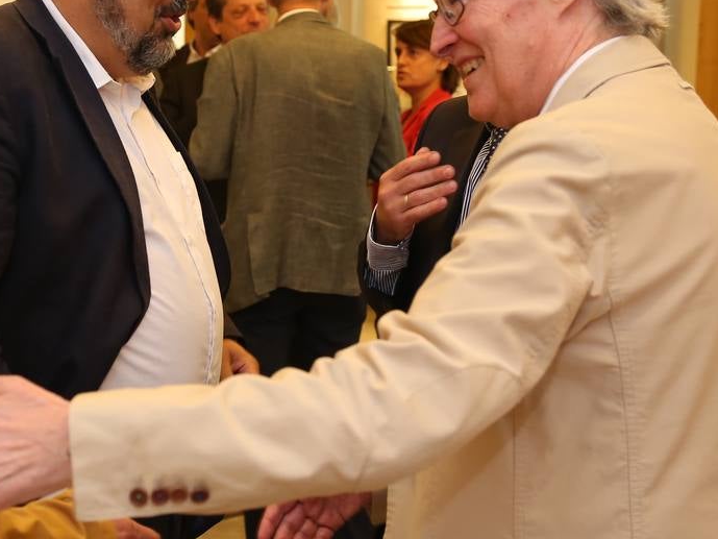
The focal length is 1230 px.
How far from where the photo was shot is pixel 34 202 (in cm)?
171

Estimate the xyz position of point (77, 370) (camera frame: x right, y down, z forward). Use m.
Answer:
(-0.40, 0.14, 1.73)

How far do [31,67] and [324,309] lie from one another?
2215mm

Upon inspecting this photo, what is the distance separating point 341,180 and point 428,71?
0.69 m

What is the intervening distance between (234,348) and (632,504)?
980 millimetres

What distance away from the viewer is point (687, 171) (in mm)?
1344

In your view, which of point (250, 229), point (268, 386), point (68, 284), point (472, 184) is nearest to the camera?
point (268, 386)

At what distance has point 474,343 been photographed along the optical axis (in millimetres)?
1220

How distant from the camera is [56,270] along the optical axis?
1735 millimetres

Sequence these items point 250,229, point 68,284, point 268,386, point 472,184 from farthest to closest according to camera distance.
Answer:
point 250,229, point 472,184, point 68,284, point 268,386

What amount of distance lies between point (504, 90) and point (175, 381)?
667mm

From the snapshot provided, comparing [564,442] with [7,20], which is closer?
[564,442]

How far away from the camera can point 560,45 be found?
1.51 metres

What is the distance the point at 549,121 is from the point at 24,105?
78 centimetres

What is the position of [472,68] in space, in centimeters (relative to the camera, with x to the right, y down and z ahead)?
(15, -27, 164)

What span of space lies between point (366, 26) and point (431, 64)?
32.6 ft

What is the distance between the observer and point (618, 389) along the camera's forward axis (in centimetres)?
133

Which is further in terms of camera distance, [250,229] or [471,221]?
[250,229]

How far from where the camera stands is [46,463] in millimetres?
1162

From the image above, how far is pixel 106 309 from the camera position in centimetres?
174

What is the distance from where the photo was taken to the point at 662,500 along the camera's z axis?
134cm

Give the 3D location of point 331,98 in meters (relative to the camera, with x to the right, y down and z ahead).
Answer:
(-0.09, -0.54, 3.85)

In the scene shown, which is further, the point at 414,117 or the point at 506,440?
the point at 414,117
